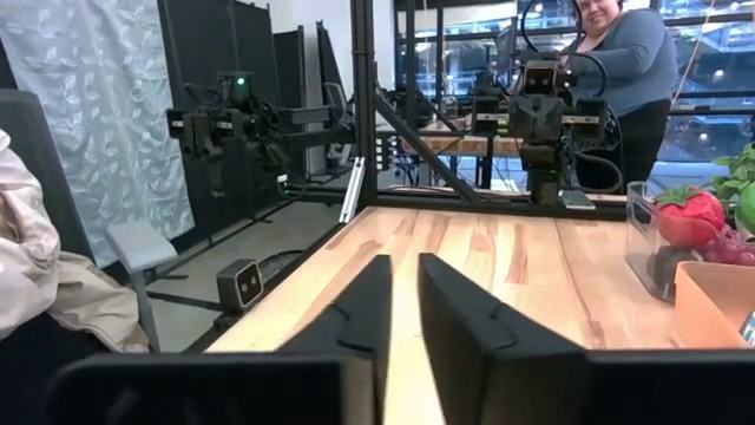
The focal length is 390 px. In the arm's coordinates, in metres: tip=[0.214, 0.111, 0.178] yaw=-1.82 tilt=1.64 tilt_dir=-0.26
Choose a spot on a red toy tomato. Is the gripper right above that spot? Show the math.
Red toy tomato: at (690, 220)
Where the gripper would land: below the image
Offset right in the image: about 0.319 m
Offset up in the image: about 0.284 m
Image right, in the arm's axes = (cos(yaw), sin(yaw)) = (cos(-1.82), sin(-1.82)) = (-0.247, -0.969)
Image up, in the arm's axes = (-sin(yaw), cos(yaw)) = (0.969, -0.247)
Move = offset right * image right + offset up * image up = 0.319 * (-0.247, -0.969) + 0.284 * (0.969, -0.247) = (0.196, -0.379) m
Target = tip + move = (0.214, 0.111) + (0.196, -0.379) = (0.410, -0.268) m
Length of the move = sqrt(0.196^2 + (-0.379)^2) = 0.427 m
Lined up (within 0.02 m)? 0.427 >= 0.02, so no
